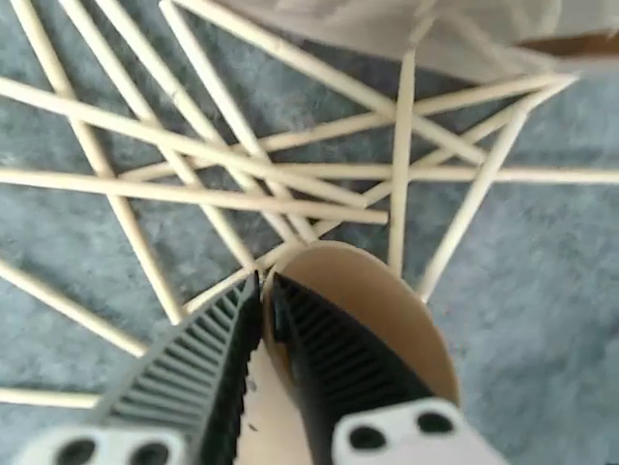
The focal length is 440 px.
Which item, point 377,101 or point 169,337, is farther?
point 377,101

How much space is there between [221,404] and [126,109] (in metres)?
0.121

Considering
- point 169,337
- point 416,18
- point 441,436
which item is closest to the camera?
point 441,436

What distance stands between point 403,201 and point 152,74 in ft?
0.347

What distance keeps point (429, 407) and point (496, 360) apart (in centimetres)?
14.2

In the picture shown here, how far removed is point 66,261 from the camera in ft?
0.593

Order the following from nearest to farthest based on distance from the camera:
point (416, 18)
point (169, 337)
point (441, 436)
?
point (441, 436)
point (169, 337)
point (416, 18)

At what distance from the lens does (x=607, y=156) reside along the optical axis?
0.561ft

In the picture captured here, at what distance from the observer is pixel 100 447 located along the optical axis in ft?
0.232

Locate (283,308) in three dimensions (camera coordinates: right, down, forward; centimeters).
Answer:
(-0.7, 2.0, 11.7)

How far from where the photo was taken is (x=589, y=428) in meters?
0.216

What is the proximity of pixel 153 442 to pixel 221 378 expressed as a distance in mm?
21

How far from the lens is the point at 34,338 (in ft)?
0.630

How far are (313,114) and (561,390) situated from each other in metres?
0.174

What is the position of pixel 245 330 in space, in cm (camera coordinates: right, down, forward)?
(-1.6, 2.4, 11.2)

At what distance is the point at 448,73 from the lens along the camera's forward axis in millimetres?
160

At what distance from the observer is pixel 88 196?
172 millimetres

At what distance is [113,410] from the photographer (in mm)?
82

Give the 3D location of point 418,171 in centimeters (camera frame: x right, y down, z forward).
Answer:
(4.3, -2.5, 17.1)

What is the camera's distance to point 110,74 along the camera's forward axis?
15.7 cm

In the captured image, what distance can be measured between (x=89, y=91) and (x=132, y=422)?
127 mm
